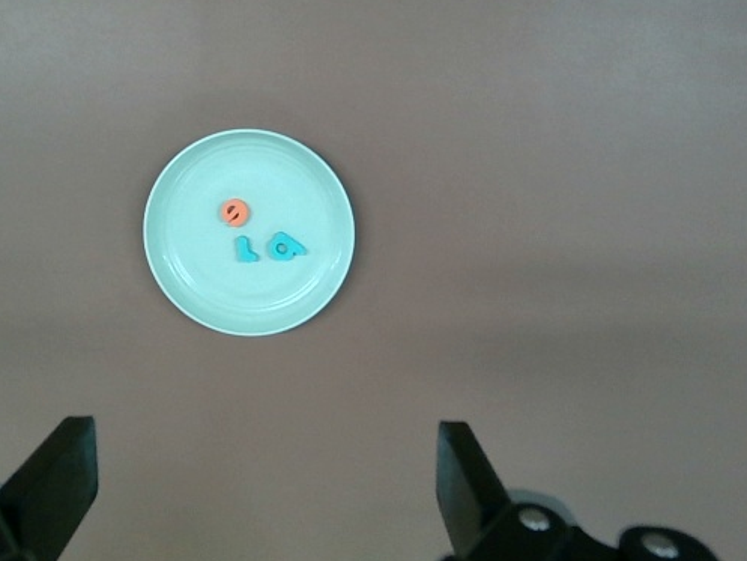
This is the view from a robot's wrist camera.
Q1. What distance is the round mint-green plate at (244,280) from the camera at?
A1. 57.2 centimeters.

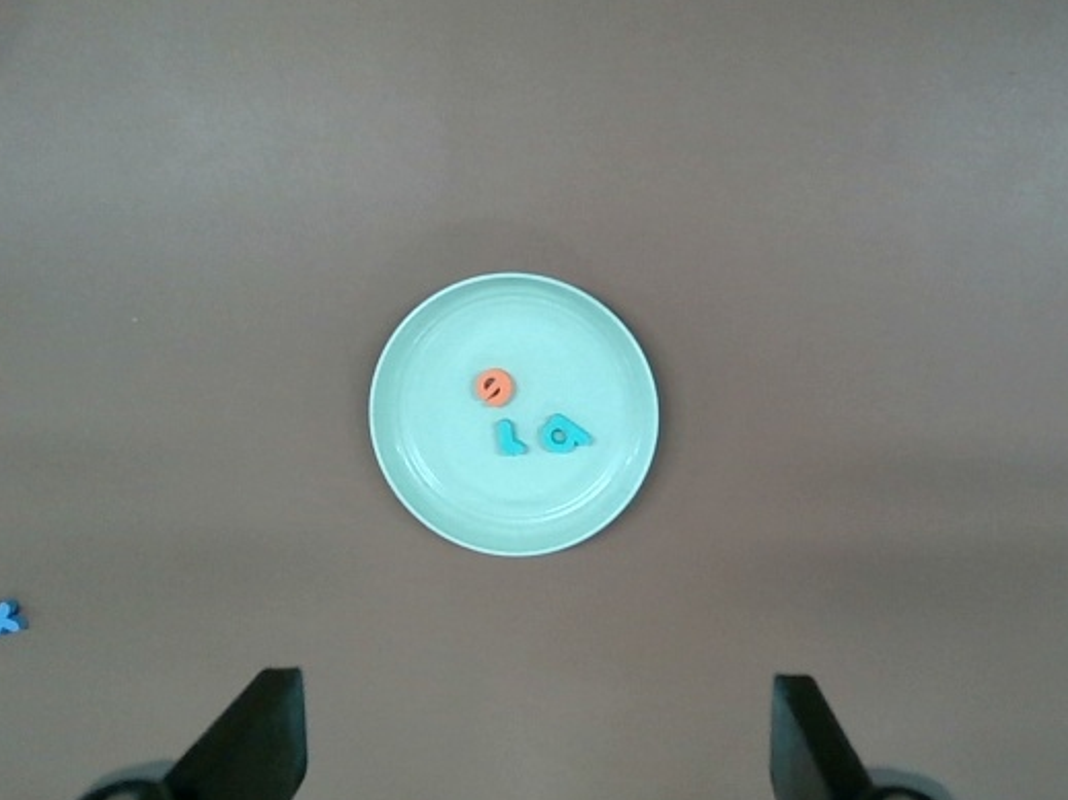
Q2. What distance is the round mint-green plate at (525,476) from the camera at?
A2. 57.0 centimeters.

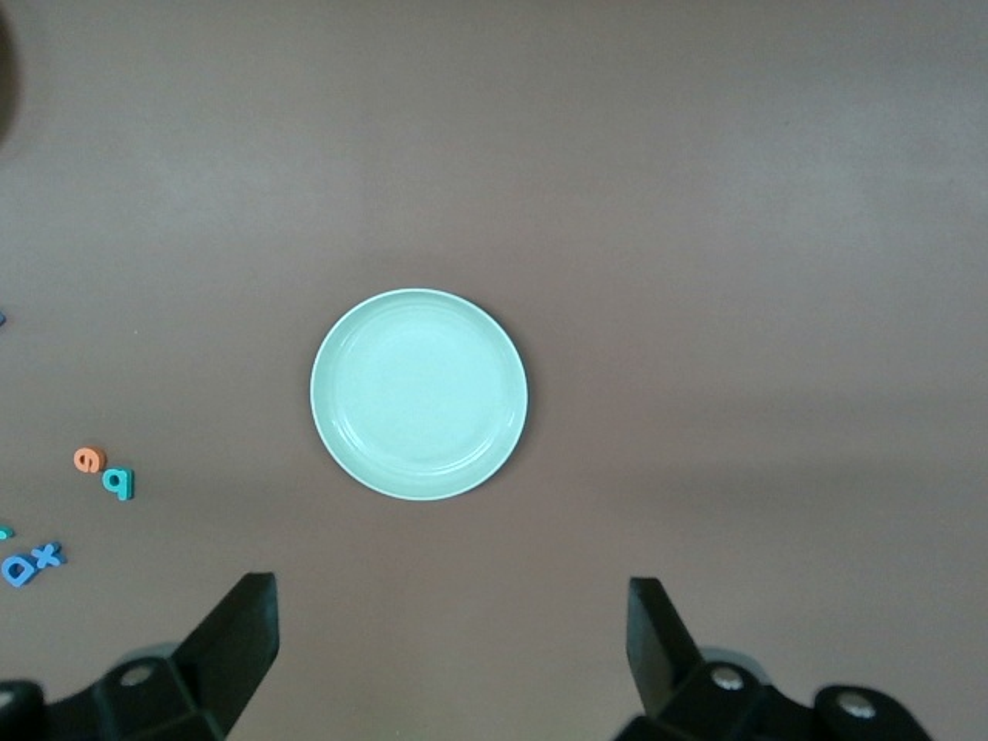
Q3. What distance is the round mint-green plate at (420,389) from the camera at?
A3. 56.1 centimeters.

